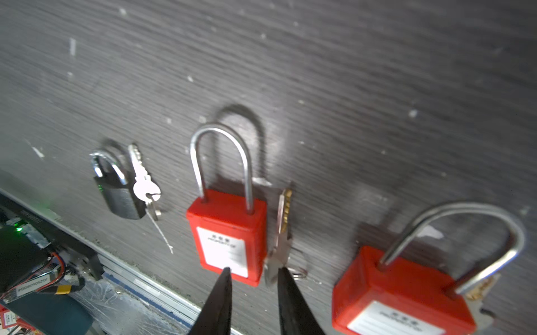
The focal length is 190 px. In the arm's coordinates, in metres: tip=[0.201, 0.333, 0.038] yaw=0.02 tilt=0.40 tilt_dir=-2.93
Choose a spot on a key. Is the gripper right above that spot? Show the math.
Key: pixel (281, 232)
Spot straight below the gripper: (259, 263)
Error right in the picture ≈ 0.008 m
Error up in the picture ≈ 0.015 m
Picture right, in the arm's axes = (cos(yaw), sin(yaw)) = (cos(0.02), sin(0.02)) = (1.000, 0.020)
Picture up, in the arm's axes = (-sin(yaw), cos(yaw)) = (-0.020, 1.000)
Move = error right × picture right + error up × picture up = 0.008 × (1.000, 0.020) + 0.015 × (-0.020, 1.000) = (0.008, 0.015) m
Target = tip + move = (0.201, 0.333) + (0.008, 0.015) = (0.209, 0.348) m
Distance to move = √(0.008² + 0.015²) = 0.017 m
Lined up (within 0.02 m)? 0.017 < 0.02, so yes
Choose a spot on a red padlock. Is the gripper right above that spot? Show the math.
Red padlock: pixel (227, 232)
Spot straight below the gripper: (259, 263)
Error right in the picture ≈ -0.016 m
Error up in the picture ≈ 0.020 m
Picture right, in the arm's axes = (cos(yaw), sin(yaw)) = (cos(0.02), sin(0.02)) = (1.000, 0.020)
Picture up, in the arm's axes = (-sin(yaw), cos(yaw)) = (-0.020, 1.000)
Move = error right × picture right + error up × picture up = -0.016 × (1.000, 0.020) + 0.020 × (-0.020, 1.000) = (-0.016, 0.020) m
Target = tip + move = (0.201, 0.333) + (-0.016, 0.020) = (0.185, 0.353) m
Distance to move = √((-0.016)² + 0.020²) = 0.026 m
Lined up (within 0.02 m)? 0.026 ≥ 0.02, so no
